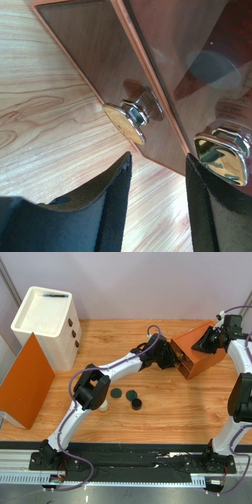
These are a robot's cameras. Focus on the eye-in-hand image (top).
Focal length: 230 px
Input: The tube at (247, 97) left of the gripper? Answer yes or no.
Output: no
